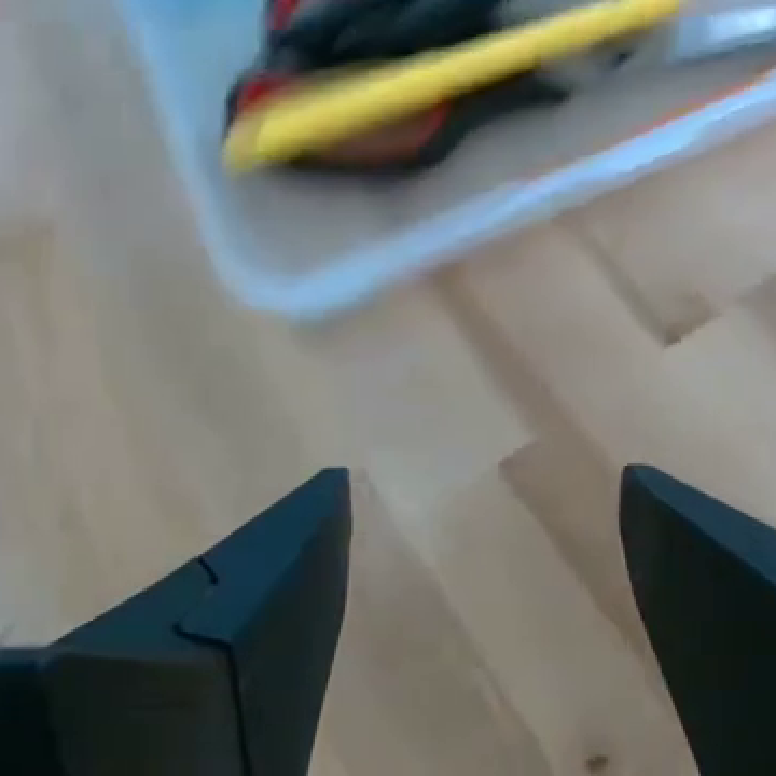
The yellow pencil located at (438, 78) lies to the gripper's left.
The distance between the lens and the yellow pencil located at (438, 78) is 0.193 m.
